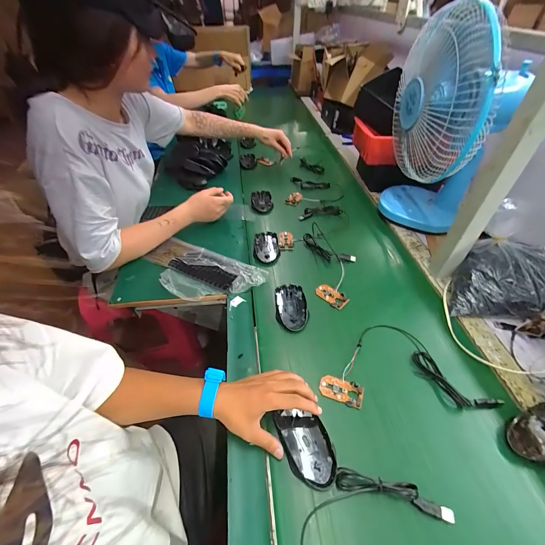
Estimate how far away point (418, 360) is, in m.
0.474
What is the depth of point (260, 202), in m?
0.862
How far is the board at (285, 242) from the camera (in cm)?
72.9
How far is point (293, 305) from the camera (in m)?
0.568
